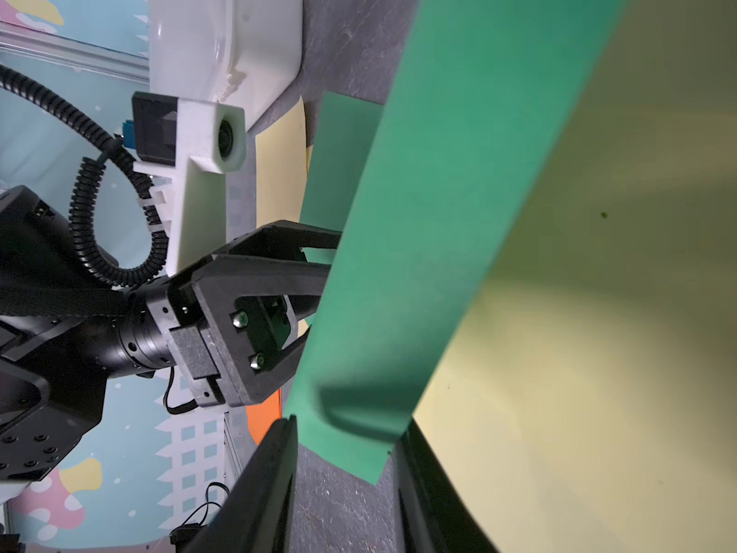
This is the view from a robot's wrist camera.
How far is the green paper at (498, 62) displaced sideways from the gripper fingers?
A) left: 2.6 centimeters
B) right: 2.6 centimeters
B)
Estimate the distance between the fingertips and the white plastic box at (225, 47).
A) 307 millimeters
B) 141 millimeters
A)
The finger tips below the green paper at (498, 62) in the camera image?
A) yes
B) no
A)
